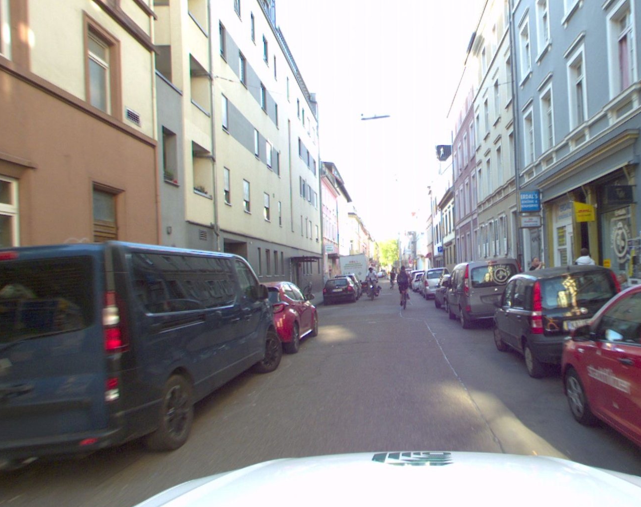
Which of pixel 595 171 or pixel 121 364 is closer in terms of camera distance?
pixel 121 364

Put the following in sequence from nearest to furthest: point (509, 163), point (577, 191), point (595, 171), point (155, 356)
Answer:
point (155, 356)
point (595, 171)
point (577, 191)
point (509, 163)

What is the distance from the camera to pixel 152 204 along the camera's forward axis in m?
13.8

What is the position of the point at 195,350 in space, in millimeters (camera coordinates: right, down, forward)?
(-1247, 1007, 5340)

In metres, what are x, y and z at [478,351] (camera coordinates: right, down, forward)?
(3.00, 1.82, 8.66)

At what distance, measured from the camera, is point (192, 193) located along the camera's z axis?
16490mm

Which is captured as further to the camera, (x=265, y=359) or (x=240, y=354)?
(x=265, y=359)

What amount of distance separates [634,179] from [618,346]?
8.05 m

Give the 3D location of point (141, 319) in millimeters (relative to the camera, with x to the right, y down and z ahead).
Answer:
(-1447, 556, 4375)

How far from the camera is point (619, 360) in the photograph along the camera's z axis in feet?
11.3

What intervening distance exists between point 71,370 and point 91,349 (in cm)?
20

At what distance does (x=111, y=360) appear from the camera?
4.03 metres

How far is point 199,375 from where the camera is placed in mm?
5445

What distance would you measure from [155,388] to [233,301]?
7.12 feet

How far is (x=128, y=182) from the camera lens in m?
12.7

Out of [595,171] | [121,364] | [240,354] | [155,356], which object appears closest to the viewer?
[121,364]

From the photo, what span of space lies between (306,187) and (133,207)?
84.8 ft

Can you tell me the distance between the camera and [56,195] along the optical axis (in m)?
10.2

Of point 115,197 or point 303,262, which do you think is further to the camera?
point 303,262

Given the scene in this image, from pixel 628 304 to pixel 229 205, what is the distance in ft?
58.1

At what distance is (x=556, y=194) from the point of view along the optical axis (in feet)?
46.4

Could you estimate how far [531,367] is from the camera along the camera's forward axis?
21.4 feet

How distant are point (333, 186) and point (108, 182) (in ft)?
137
